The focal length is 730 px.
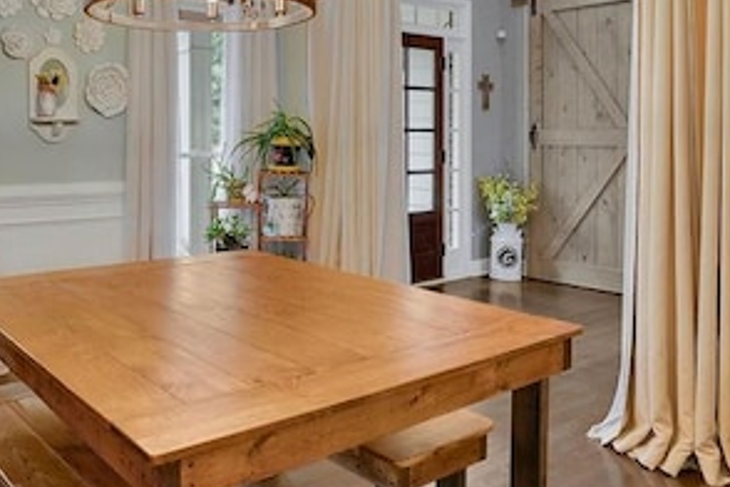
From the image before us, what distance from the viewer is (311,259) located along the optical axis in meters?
4.43

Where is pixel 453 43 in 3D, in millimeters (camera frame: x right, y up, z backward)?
(722, 1689, -6094)

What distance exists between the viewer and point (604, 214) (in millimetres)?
6050

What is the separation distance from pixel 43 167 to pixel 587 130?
13.9ft

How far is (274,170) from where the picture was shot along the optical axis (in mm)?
4014

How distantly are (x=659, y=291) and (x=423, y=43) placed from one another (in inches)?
134

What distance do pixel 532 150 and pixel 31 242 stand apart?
4266 millimetres

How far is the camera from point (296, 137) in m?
4.05

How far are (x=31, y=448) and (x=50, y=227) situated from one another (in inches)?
92.5

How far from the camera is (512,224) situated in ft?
20.6

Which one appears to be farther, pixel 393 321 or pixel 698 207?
pixel 698 207

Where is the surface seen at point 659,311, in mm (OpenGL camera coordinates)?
(1111, -241, -3043)

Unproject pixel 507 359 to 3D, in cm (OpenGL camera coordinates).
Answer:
(32, -25, -178)

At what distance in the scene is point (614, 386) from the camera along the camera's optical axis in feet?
12.9

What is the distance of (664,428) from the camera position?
10.1 feet

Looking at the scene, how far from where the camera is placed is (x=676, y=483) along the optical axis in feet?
9.69

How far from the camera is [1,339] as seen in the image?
1.75 meters

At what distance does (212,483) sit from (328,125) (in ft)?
10.5

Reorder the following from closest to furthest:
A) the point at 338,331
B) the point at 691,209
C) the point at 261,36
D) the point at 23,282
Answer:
the point at 338,331
the point at 23,282
the point at 691,209
the point at 261,36

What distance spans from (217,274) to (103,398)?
119 centimetres

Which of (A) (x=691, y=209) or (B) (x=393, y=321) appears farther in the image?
(A) (x=691, y=209)

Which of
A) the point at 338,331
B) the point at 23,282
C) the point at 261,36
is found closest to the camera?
the point at 338,331

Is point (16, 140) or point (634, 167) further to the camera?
point (16, 140)
